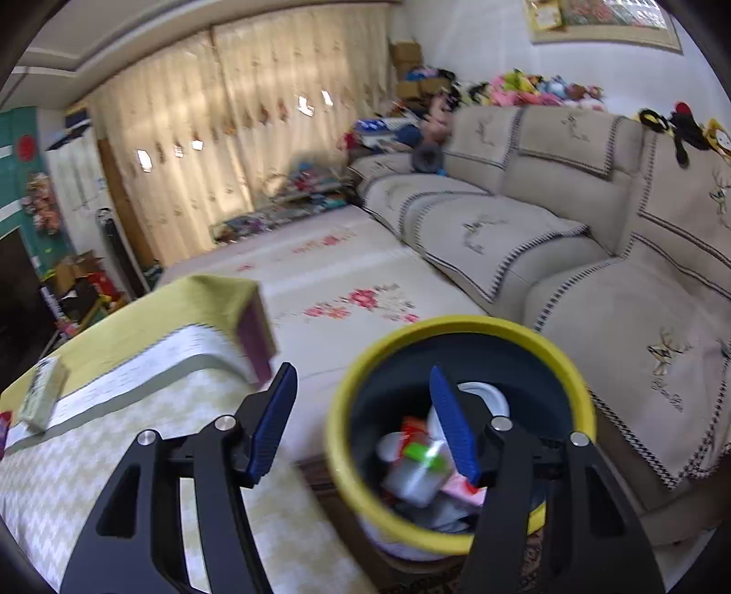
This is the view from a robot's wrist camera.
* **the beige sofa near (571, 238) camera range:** 2.5 feet
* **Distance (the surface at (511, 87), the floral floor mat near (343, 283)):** 5.1 feet
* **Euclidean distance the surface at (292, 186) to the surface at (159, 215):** 4.5 feet
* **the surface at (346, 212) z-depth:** 7.2 feet
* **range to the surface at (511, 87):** 3.8 feet
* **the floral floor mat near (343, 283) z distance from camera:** 4.3 feet
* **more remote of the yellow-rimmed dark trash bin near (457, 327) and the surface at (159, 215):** the surface at (159, 215)
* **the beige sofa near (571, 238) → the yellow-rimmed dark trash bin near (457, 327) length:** 2.8 feet
